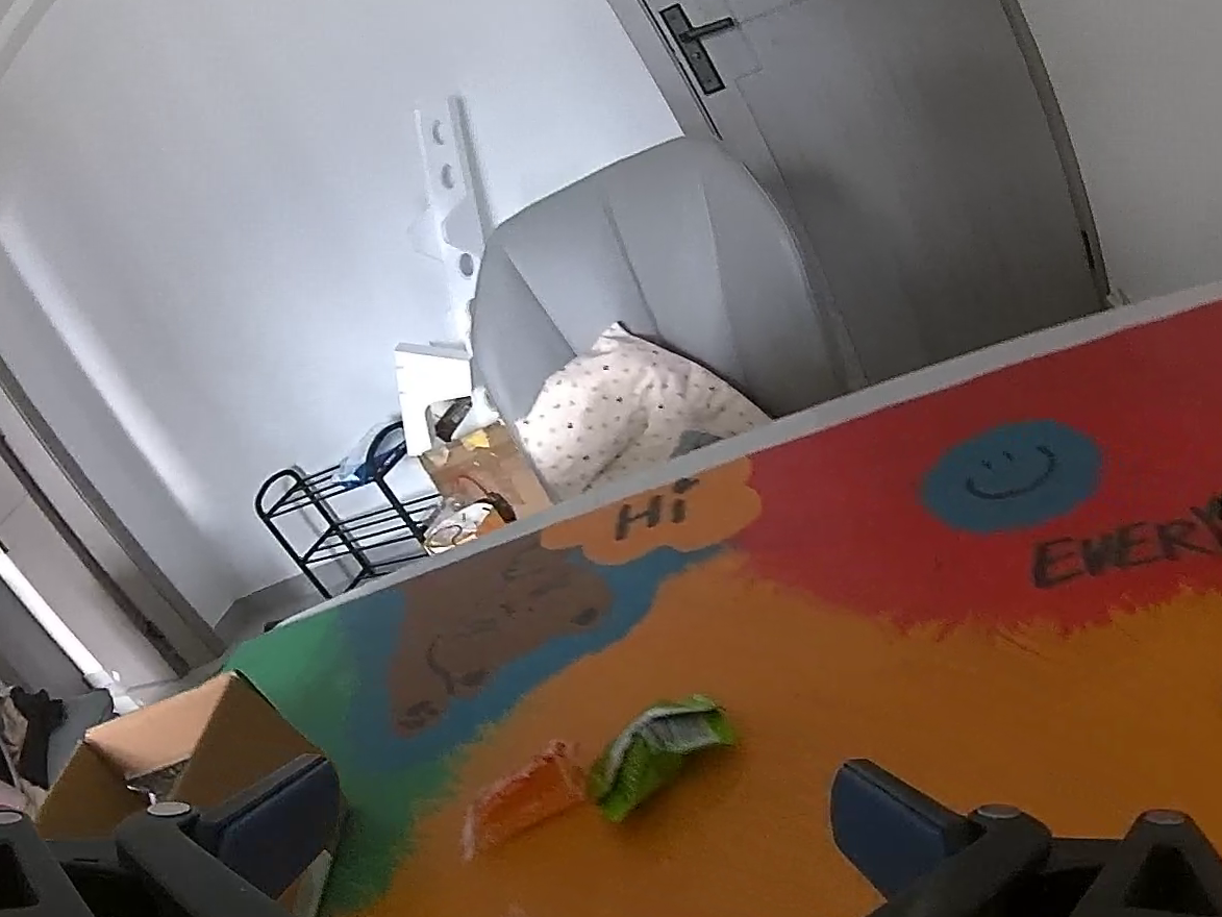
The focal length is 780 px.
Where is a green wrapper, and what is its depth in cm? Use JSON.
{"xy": [669, 733], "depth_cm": 30.0}
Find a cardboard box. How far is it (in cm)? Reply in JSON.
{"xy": [229, 737], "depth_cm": 33.5}
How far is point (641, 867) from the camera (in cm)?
28.4
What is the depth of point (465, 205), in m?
1.794
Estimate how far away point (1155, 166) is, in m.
0.995
